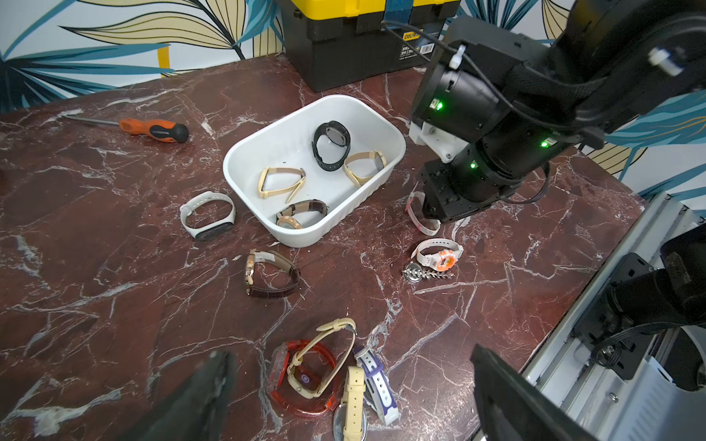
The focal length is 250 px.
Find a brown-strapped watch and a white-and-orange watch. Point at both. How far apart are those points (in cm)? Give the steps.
Brown-strapped watch: at (270, 256), depth ≈ 31.2 cm
White-and-orange watch: at (439, 261), depth ≈ 33.3 cm
Offset in the image plane ≈ 22.1 cm
Depth offset = 33.3 - 31.2 = 2.1 cm
Distance = √(offset in the image plane² + depth offset²) = √(22.1² + 2.1²) = 22.2 cm
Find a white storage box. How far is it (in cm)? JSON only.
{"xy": [278, 146], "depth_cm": 38.7}
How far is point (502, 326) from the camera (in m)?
0.324
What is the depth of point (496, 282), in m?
0.355
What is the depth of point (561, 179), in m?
0.481
